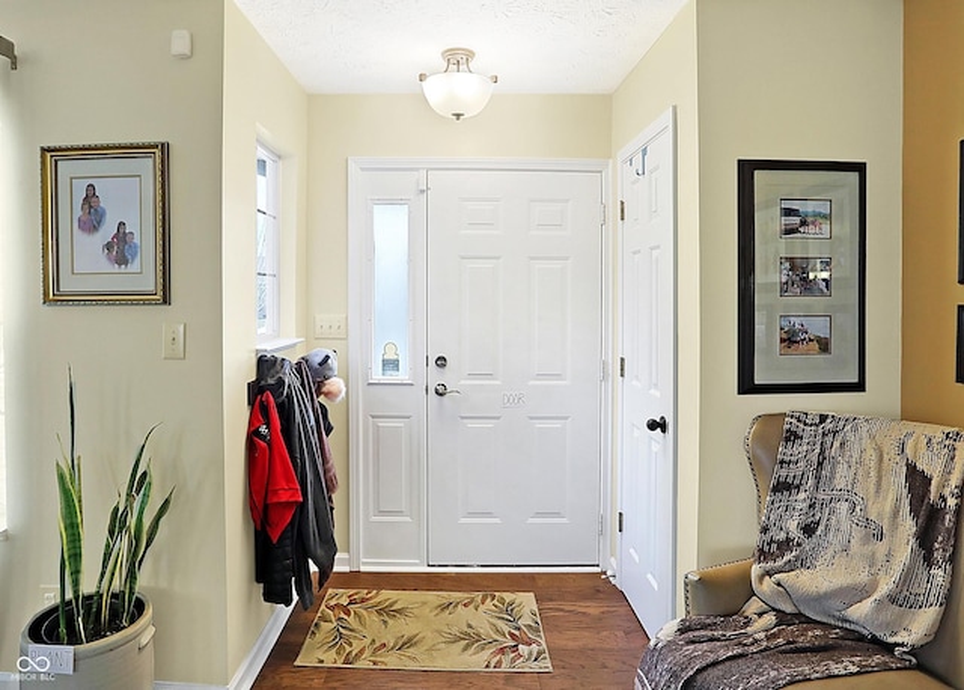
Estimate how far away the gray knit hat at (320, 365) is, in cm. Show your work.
Endpoints: (315, 348), (328, 379)
Physical size ≈ 14.5 cm
Size in the image = √((328 - 315)² + (379 - 348)²) = 34 px
Focal length ≈ 680 px
Distance = focal length × physical size / size in the image = 680 × 14.5 / 34 = 290.0 cm
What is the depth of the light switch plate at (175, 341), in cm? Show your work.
Endpoints: (174, 323), (174, 360)
Physical size ≈ 12.3 cm
Size in the image = 360 - 323 = 37 px
Distance = focal length × physical size / size in the image = 680 × 12.3 / 37 = 226.1 cm
